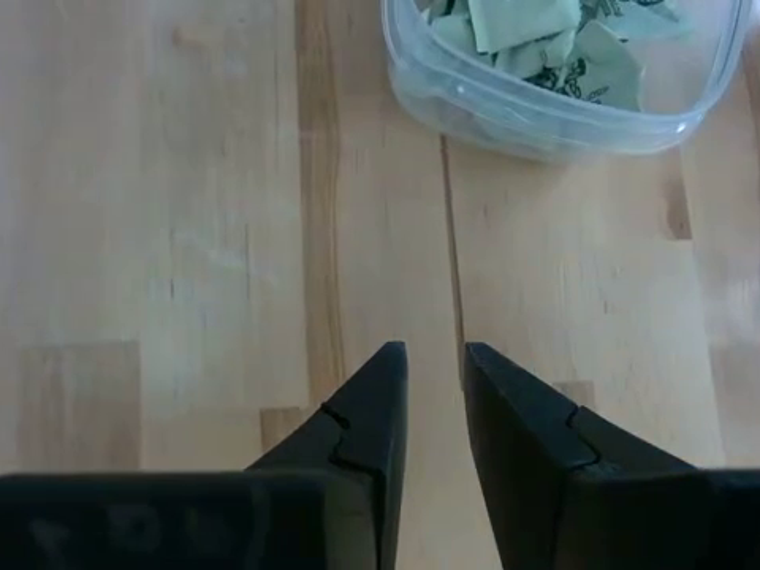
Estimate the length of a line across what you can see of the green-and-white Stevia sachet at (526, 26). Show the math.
Actual span ≈ 2.9 cm
Opposite edges: (474, 26), (577, 26)
Span in pixels = 577 − 474 = 103 px
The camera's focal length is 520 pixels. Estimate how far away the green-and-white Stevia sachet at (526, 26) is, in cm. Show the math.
Distance from the camera = focal length × actual span / span in pixels = 520 × 2.9 / 103 = 14.6 cm
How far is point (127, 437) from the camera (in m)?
0.131
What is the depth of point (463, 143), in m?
0.162
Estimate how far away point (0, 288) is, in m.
0.130
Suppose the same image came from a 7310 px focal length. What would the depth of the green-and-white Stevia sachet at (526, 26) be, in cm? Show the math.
Distance from the camera = focal length × actual span / span in pixels = 7310 × 2.9 / 103 = 205.8 cm
